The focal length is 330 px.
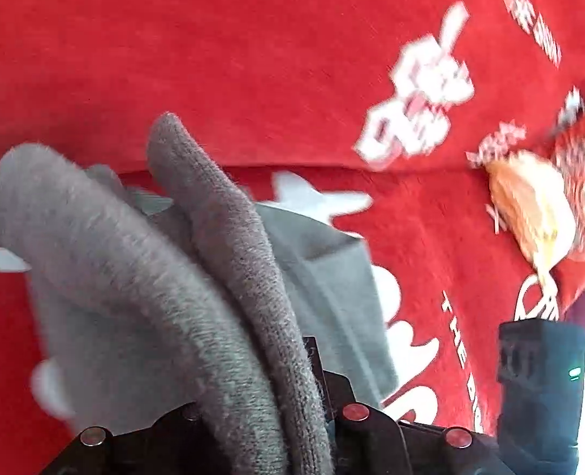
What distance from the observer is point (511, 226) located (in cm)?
54.4

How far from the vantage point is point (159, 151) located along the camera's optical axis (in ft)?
0.381

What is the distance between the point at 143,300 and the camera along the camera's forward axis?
9.9 centimetres

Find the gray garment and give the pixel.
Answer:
[177, 282]

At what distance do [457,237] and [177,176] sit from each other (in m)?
0.442

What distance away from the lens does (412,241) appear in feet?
1.293

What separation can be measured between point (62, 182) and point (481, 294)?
20.08 inches

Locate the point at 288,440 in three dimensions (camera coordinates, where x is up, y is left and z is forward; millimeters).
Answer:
(-53, 0, 76)

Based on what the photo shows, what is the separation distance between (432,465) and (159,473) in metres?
0.067

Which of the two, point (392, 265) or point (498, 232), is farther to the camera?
point (498, 232)

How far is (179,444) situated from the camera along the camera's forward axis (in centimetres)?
7.0

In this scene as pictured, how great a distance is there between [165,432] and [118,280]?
0.168 ft

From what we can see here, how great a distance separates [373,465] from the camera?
0.060 m

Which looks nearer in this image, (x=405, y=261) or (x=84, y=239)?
(x=84, y=239)

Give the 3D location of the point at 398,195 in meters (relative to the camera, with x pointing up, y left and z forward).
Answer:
(0.055, -0.135, 0.409)

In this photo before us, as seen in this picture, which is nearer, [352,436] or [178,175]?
[352,436]

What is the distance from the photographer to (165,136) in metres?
0.116

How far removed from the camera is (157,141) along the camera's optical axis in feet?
0.382
